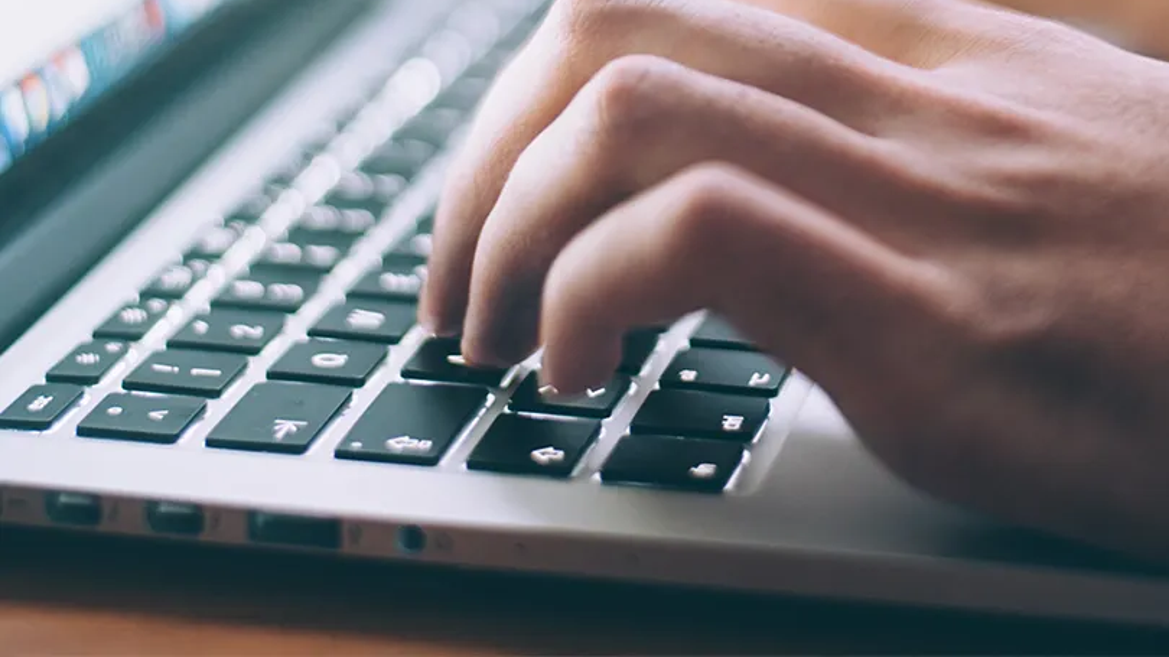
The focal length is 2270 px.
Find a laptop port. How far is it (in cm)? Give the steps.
Position in the image: (293, 530)
Edge pixels: (247, 526), (336, 534)
Size in pixels = √((336 − 247)² + (534 − 526)²) = 89 px
Actual size ≈ 1.3 cm
Depth = focal length × actual size ÷ size in pixels = 2270 × 1.3 ÷ 89 = 33.2 cm
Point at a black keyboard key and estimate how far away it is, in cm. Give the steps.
Position in the image: (412, 423)
Edge pixels: (334, 454), (487, 396)
Size in pixels = √((487 − 334)² + (454 − 396)²) = 164 px
Actual size ≈ 2.4 cm
Depth = focal length × actual size ÷ size in pixels = 2270 × 2.4 ÷ 164 = 33.2 cm
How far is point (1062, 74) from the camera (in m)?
0.35
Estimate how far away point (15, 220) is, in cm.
38.3
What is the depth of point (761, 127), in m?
0.31
